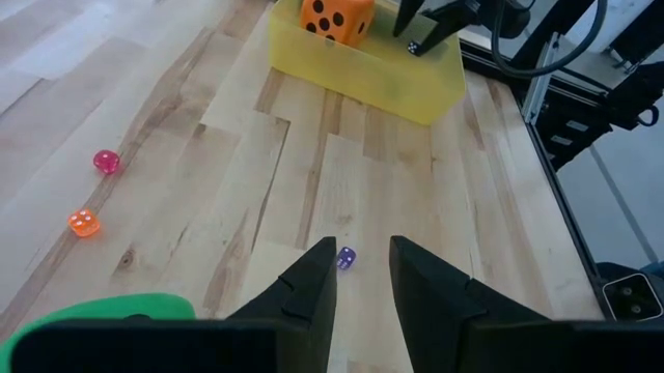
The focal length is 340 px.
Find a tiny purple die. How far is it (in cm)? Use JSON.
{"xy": [347, 255], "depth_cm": 28.4}
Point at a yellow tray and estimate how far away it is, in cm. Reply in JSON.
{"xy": [413, 86], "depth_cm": 41.0}
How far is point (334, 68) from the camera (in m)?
0.411
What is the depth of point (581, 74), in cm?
71.9
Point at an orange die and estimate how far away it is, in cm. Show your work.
Location: (84, 223)
Edges: (77, 211), (89, 234)
Apparent size = √((89 − 77)² + (234 − 211)²) = 26 px
True size ≈ 1.8 cm
Distance from the camera = focal length × true size ÷ apparent size = 340 × 1.8 ÷ 26 = 23.5 cm
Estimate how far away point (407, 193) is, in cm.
36.9
